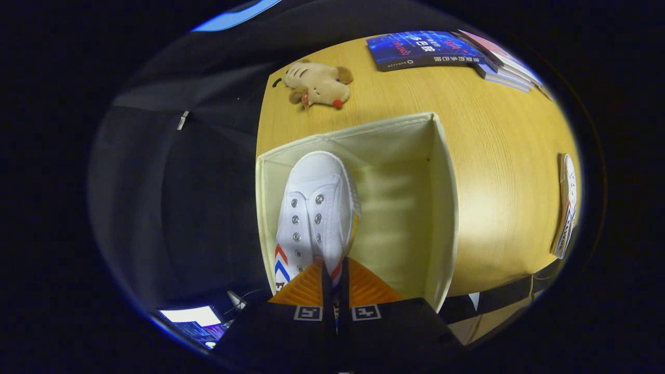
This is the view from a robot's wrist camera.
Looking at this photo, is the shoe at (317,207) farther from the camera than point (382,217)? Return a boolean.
false
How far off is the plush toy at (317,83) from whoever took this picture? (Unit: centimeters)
30 cm
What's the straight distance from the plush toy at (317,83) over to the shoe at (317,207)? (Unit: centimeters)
34 cm
